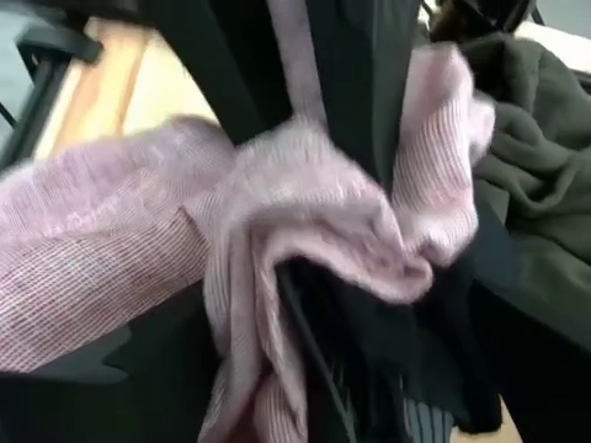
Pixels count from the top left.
(1) For the pink garment at (303, 198) to reach the olive garment at (585, 185), which depth direction relative to the camera is needed: farther or closer?
Solution: Farther.
(2) left or right: which way does the pink garment at (303, 198) go to reach the olive garment at (585, 185)?
Solution: Right.
(3) Gripper should approach the pink garment at (303, 198). Up or down in the image?
Solution: Up.
